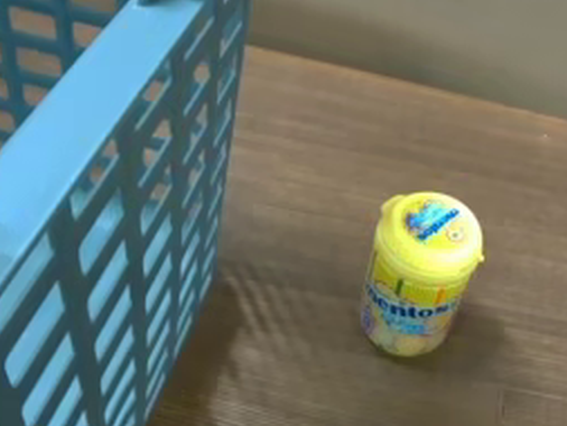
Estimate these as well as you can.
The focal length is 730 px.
- Roughly how far is the surface at (361, 169) from the surface at (227, 377) in the actual scene in centimeters?
- Between the surface at (361, 169) and the surface at (227, 377), the distance is 20.0 cm.
- Roughly how far is the surface at (25, 359) from the surface at (180, 140) in the actual scene in centimeters?
- Between the surface at (25, 359) and the surface at (180, 140), the distance is 10.0 cm.
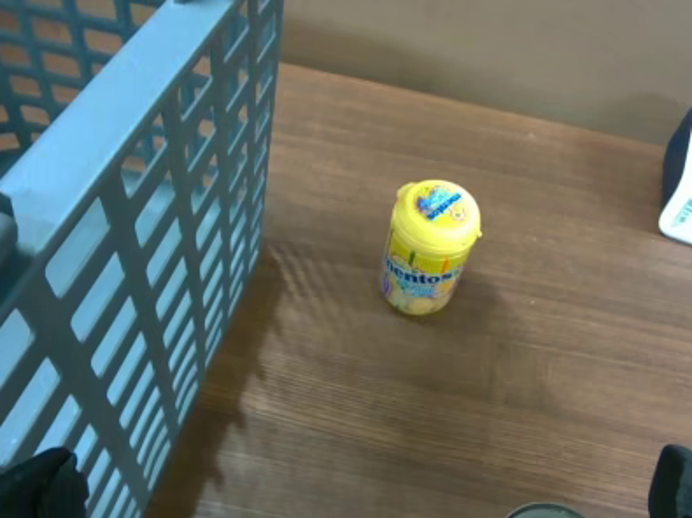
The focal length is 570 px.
- Roughly how far is the surface at (114, 244) from the surface at (405, 18) in the actual scene in centimeters?
- Between the surface at (114, 244) and the surface at (405, 18), the distance is 47.2 cm.
- Roughly how far is the surface at (419, 39) from the surface at (487, 380) in the actual scene in centimeters?
- Between the surface at (419, 39) and the surface at (487, 380), the distance is 35.2 cm.
